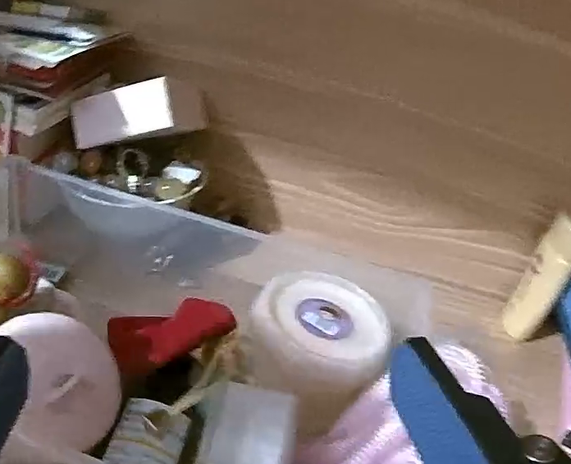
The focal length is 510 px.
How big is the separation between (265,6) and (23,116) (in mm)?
180

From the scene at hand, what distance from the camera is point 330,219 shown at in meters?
0.399

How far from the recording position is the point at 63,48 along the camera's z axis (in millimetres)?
280

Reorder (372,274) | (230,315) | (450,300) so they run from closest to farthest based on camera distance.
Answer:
(230,315) → (372,274) → (450,300)

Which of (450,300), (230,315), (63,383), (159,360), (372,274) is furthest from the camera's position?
(450,300)

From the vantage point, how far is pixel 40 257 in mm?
307

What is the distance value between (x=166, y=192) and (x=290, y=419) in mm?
194

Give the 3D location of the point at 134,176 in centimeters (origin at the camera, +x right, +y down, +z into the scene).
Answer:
(-9.7, -3.6, 31.8)

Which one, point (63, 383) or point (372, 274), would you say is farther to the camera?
point (372, 274)

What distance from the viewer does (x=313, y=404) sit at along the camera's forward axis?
21.4 centimetres

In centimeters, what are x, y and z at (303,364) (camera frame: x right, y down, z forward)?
(0.9, 5.8, 21.8)

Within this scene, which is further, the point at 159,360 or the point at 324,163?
the point at 324,163

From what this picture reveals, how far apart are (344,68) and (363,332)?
19.0 centimetres

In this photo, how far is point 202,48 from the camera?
350 millimetres

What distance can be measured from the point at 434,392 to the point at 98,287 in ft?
0.854

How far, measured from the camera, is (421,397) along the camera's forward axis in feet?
0.318

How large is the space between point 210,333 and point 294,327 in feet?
0.129

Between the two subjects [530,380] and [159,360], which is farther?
[530,380]

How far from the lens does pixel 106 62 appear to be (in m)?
0.333

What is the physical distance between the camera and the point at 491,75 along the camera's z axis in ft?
1.057

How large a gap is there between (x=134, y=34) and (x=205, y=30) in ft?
0.188

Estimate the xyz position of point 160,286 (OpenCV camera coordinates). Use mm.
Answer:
(-75, 33, 300)

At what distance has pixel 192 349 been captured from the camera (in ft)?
0.748
